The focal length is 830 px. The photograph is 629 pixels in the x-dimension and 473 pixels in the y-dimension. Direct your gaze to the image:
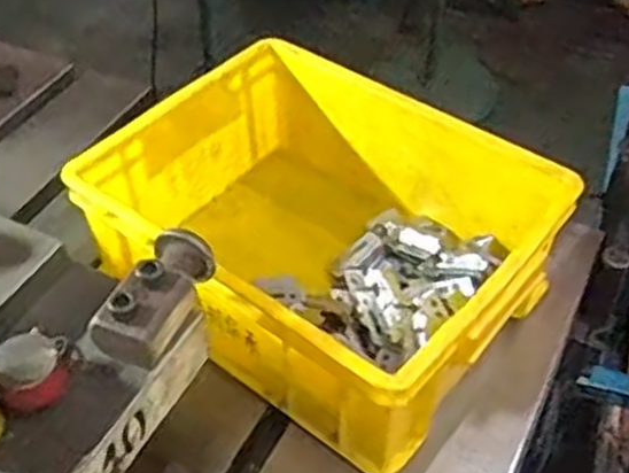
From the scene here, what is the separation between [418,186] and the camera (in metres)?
0.769

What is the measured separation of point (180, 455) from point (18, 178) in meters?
0.387

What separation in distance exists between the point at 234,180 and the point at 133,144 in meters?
0.160

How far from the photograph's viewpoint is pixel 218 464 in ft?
2.125

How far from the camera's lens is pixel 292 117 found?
854 mm

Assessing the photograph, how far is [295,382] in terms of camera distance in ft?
2.026

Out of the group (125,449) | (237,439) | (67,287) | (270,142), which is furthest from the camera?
(270,142)

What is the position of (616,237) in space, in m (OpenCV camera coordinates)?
(0.338, 0.001, 0.928)

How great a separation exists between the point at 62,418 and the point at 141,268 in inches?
4.17

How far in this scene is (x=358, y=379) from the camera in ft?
1.722

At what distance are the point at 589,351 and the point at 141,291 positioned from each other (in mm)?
496

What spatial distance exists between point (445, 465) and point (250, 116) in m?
0.395

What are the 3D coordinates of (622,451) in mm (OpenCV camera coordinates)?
(593, 414, 1597)

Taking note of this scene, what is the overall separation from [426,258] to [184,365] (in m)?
0.262

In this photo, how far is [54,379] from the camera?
1.654 ft

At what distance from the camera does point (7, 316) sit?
0.553 meters

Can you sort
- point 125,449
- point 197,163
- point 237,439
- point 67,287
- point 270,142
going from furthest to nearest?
point 270,142 > point 197,163 > point 237,439 > point 67,287 > point 125,449

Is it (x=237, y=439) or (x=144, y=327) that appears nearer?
(x=144, y=327)

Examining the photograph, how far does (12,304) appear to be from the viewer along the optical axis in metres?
0.557

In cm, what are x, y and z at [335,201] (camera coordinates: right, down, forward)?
(2.1, -3.6, 84.4)

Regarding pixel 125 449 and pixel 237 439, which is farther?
pixel 237 439

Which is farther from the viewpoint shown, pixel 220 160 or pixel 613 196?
pixel 613 196

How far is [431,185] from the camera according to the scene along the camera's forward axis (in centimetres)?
76.0
